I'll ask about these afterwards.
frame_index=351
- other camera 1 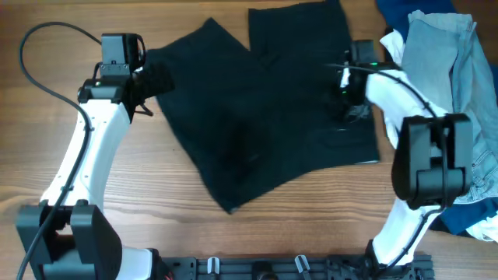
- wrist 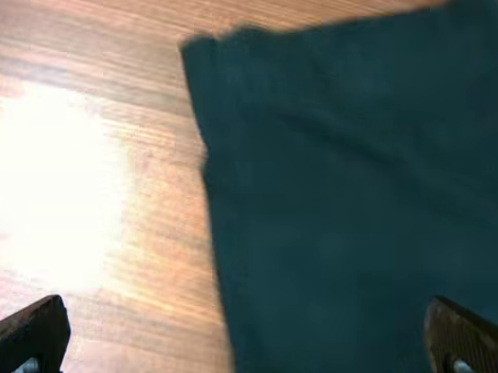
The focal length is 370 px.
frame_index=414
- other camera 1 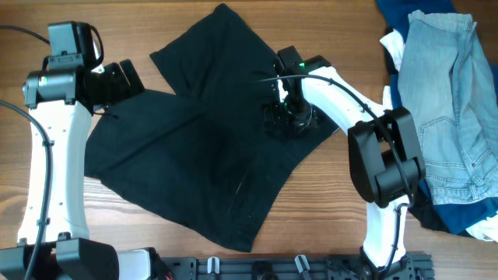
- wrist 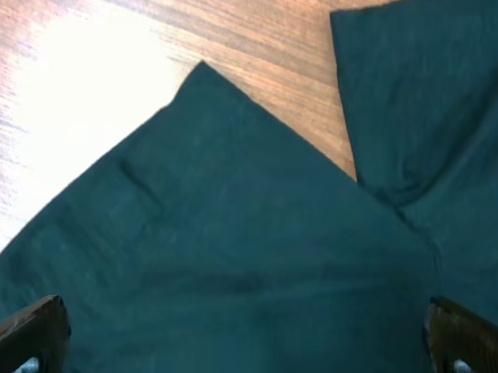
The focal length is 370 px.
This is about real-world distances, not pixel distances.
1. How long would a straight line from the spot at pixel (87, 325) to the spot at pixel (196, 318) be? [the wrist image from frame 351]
roughly 0.070 m
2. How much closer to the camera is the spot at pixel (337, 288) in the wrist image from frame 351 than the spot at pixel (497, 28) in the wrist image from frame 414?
0.062 m
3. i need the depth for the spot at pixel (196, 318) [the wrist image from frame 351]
roughly 0.245 m
